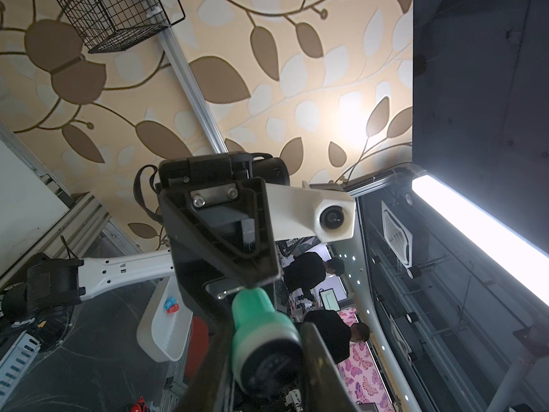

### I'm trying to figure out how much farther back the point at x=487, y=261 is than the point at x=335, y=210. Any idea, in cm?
26.0cm.

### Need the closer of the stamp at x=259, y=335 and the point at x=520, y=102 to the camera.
It looks like the stamp at x=259, y=335 is nearer.

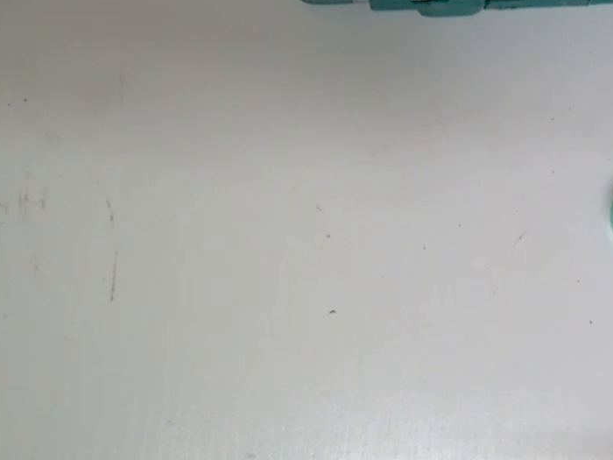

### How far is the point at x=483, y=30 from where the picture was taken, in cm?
Looks like 21.2cm.

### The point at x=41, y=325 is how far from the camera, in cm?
About 22.8cm from the camera.

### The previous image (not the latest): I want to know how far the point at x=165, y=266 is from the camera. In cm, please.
Around 45.7cm.

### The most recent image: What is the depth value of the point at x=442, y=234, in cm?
21.8cm or so.

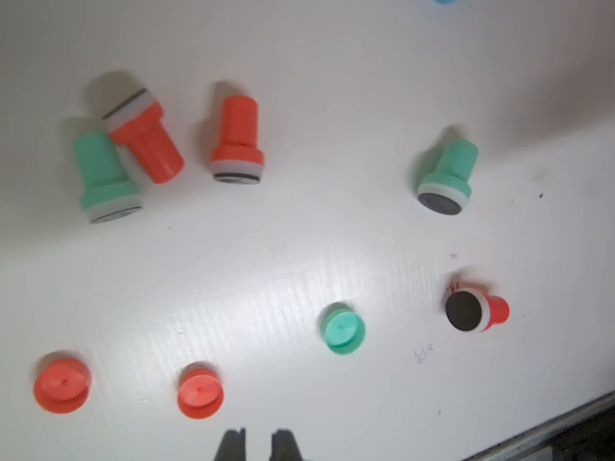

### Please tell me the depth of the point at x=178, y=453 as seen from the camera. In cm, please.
Somewhere near 19.7cm.

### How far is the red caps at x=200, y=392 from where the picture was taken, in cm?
Roughly 19.2cm from the viewpoint.

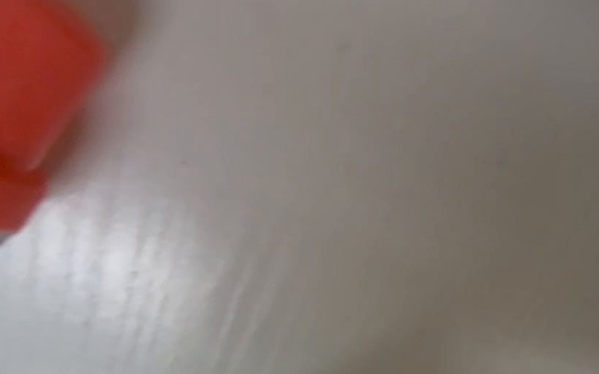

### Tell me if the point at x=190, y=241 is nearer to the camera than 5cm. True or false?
False.

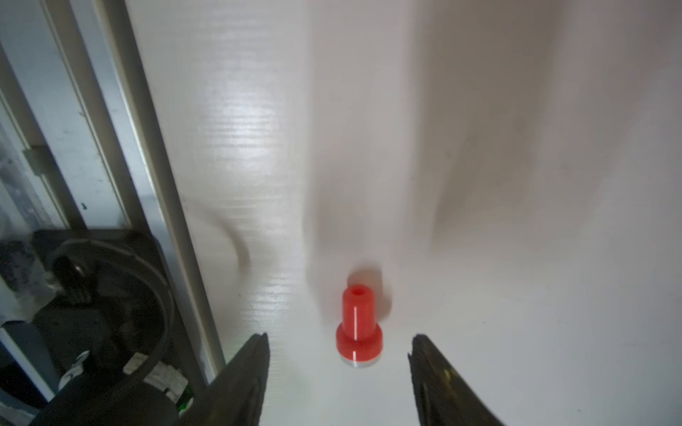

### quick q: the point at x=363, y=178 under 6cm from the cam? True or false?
False.

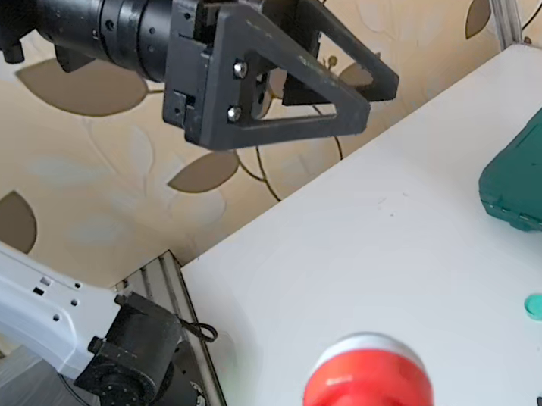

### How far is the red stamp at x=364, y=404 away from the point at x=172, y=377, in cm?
roughly 49.7cm

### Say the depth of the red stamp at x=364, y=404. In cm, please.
9.6cm from the camera.

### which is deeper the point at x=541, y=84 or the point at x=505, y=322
That's the point at x=541, y=84.

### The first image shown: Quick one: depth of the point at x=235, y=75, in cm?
Depth: 53.4cm.

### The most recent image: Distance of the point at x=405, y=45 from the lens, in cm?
Looks like 92.3cm.

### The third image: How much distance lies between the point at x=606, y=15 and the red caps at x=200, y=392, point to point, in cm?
Somewhere around 31.8cm.

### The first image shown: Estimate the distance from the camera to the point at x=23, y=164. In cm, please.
About 49.6cm from the camera.

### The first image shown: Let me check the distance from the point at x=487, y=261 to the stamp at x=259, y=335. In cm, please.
roughly 56.9cm

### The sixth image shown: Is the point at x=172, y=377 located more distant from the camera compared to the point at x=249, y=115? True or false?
True.

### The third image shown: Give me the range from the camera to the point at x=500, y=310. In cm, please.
Somewhere near 23.5cm.

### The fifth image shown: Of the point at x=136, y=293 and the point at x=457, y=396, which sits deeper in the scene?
The point at x=136, y=293, it's more distant.

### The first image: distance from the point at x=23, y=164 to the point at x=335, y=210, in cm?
I'd say 68.8cm.

